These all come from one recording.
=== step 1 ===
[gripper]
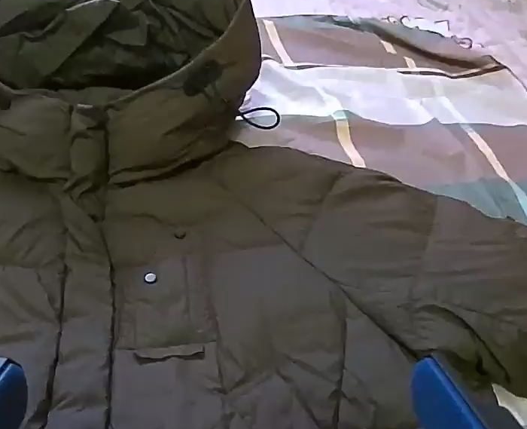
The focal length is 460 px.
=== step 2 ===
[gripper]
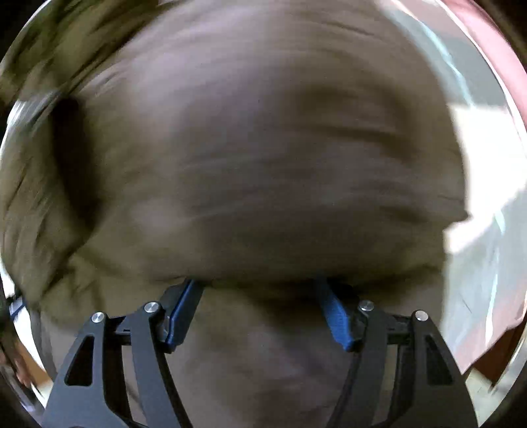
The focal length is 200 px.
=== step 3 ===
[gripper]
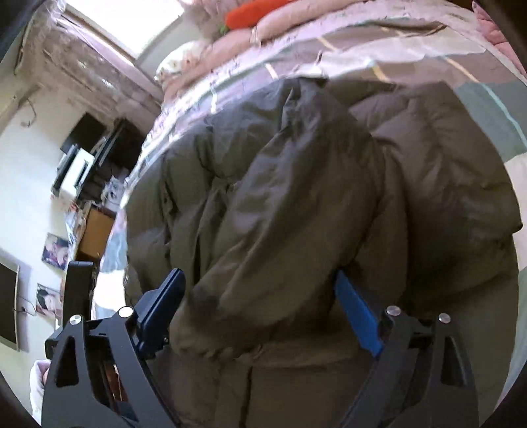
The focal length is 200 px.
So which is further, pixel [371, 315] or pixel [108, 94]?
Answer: Pixel [108, 94]
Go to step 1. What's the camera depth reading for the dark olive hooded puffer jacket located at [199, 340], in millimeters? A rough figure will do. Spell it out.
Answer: Four hundred twelve millimetres
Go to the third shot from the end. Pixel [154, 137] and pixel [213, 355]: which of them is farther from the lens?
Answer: Pixel [154, 137]
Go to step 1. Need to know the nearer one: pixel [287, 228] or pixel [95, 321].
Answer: Pixel [95, 321]
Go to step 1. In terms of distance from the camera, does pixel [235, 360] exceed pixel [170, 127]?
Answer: No
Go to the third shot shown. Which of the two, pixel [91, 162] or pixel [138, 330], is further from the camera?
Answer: Pixel [91, 162]
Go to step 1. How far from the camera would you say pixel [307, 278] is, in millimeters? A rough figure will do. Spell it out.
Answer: Four hundred sixty-six millimetres
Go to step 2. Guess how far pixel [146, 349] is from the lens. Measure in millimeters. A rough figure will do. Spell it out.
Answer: Forty-five millimetres
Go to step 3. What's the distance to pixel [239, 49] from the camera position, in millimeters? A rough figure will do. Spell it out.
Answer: Nine hundred fifty millimetres
